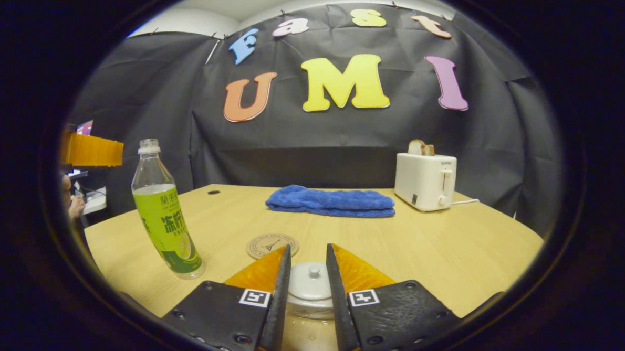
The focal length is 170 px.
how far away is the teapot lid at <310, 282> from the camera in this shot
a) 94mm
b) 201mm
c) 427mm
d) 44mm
a) 94mm

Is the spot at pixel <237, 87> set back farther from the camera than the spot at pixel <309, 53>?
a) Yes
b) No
a) Yes

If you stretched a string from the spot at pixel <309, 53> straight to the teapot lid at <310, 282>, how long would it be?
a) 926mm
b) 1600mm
a) 926mm

